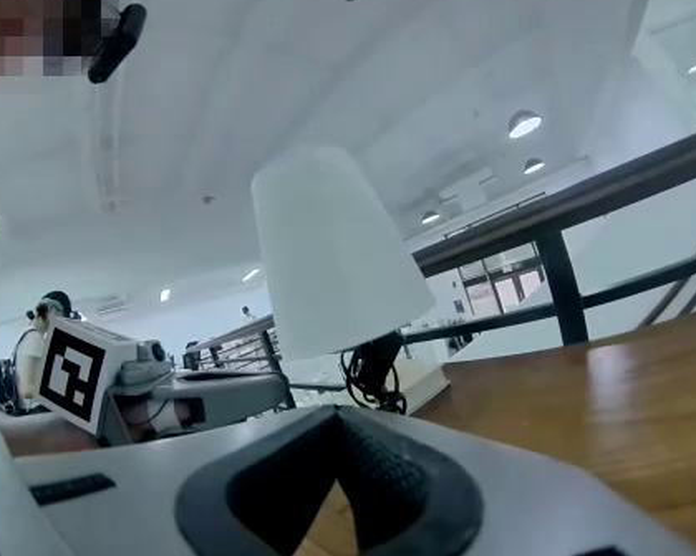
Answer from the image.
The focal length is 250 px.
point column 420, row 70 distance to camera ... 108.7 in.
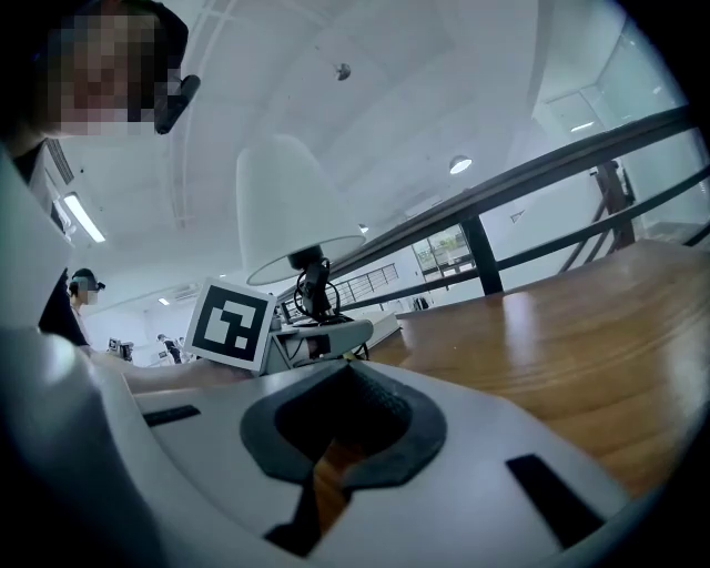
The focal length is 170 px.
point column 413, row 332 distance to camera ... 15.1 in.
